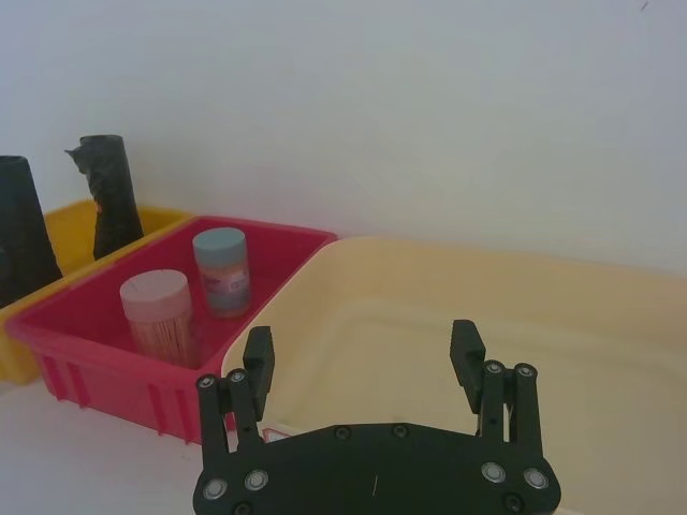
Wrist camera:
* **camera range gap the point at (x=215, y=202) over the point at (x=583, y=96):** 0.170 m
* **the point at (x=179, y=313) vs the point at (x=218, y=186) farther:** the point at (x=218, y=186)
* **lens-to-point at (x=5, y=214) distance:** 0.350 m
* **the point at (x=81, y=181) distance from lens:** 0.561 m
